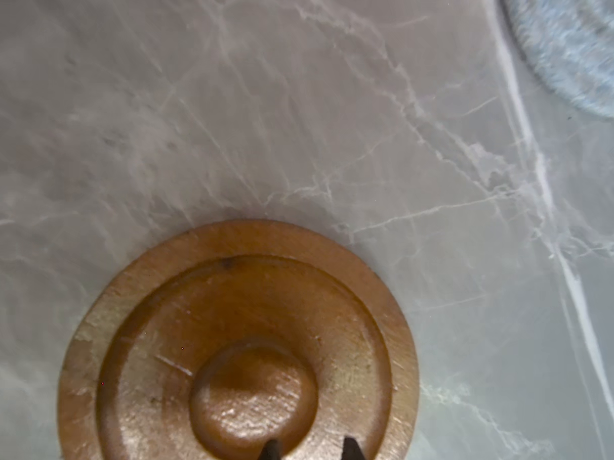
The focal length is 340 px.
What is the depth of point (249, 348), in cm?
10.5
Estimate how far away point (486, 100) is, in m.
0.117
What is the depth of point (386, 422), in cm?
11.8
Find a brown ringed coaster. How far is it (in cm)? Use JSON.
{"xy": [238, 387], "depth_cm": 10.6}
